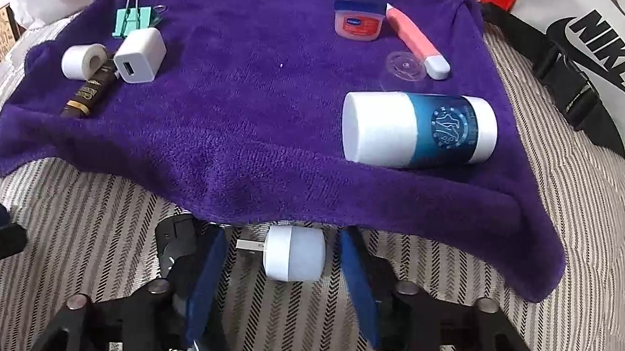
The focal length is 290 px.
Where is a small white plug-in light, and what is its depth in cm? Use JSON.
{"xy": [295, 257], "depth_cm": 10.0}
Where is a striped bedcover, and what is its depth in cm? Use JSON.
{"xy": [90, 229], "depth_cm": 12.9}
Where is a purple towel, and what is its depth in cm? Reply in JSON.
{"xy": [239, 104], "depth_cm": 16.0}
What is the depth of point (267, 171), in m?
0.102
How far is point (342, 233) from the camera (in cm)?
11.5
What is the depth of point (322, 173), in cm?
10.0
